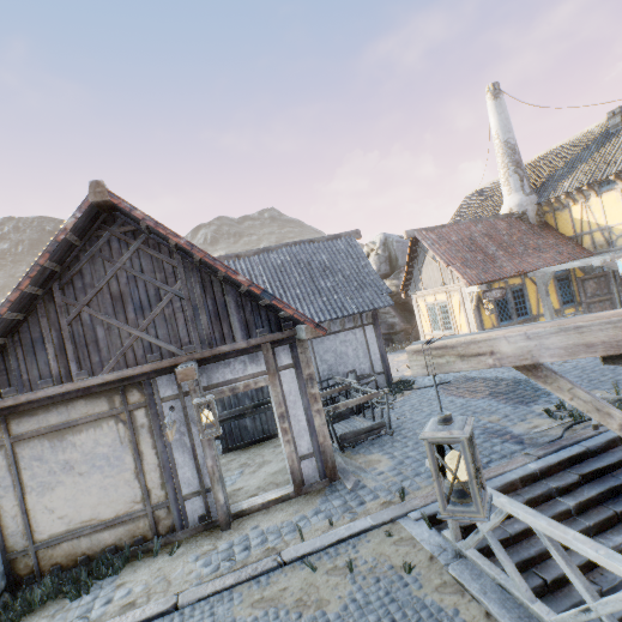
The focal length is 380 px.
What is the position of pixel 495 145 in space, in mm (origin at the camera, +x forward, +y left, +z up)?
(18946, -9092, 8147)

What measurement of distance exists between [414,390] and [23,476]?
10.6 meters

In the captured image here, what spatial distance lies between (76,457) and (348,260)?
10.5 metres

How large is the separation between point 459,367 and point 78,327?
613cm

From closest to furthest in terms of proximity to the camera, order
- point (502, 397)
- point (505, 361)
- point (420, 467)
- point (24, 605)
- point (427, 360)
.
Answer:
1. point (505, 361)
2. point (427, 360)
3. point (24, 605)
4. point (420, 467)
5. point (502, 397)

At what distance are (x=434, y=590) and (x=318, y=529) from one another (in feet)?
7.09

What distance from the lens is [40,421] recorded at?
6.26 meters

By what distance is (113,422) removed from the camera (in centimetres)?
655

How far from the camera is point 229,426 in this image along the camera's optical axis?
10.9 metres

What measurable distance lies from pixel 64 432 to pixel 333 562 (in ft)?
15.6

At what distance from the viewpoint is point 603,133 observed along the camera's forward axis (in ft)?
56.1

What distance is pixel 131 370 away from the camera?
252 inches

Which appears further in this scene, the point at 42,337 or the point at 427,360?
the point at 42,337

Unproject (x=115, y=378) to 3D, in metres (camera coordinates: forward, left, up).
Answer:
(6.32, 3.23, -1.11)

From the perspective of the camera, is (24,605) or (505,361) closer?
(505,361)

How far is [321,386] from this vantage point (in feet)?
42.8

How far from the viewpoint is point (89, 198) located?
19.0 ft

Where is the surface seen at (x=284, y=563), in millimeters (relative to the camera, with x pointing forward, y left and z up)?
(5345, 369, -3518)

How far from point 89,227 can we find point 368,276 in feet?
31.1

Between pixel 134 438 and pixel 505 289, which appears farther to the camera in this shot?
pixel 505 289

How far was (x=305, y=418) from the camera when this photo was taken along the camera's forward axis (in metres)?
7.45

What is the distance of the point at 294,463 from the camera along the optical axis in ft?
23.9

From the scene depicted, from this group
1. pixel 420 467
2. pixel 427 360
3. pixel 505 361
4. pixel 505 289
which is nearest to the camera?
pixel 505 361
